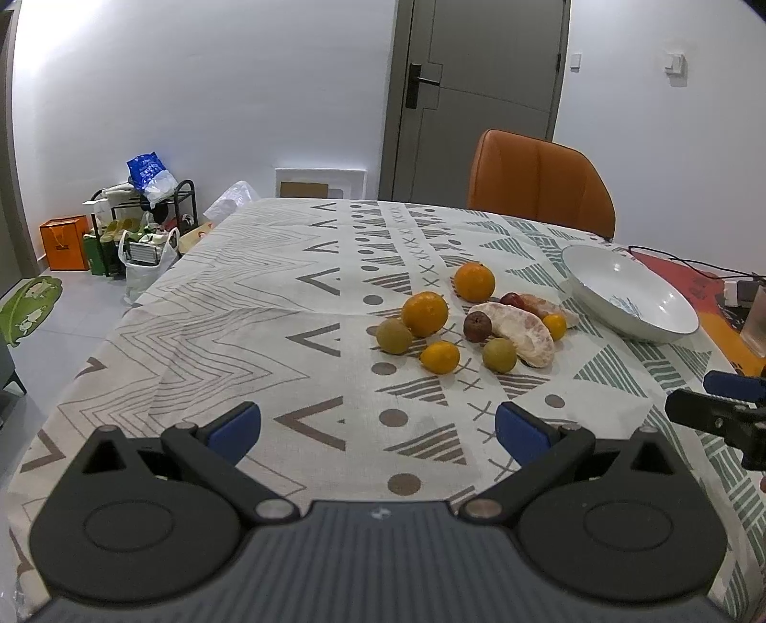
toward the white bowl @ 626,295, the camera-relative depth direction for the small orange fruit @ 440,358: farther
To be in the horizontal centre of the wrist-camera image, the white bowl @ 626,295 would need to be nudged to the left.
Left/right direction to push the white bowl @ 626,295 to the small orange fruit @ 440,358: left.
